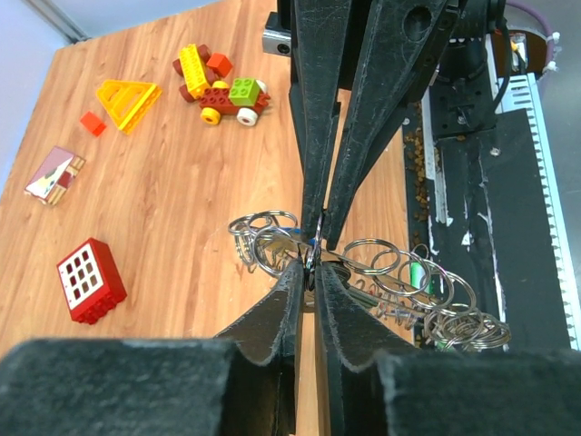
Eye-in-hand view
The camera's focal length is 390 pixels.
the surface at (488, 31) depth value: 38.6cm
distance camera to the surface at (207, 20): 70.6cm
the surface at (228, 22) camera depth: 68.1cm
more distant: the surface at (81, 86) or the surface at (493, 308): the surface at (81, 86)
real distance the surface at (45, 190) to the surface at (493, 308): 66.4cm
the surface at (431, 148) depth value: 45.6cm
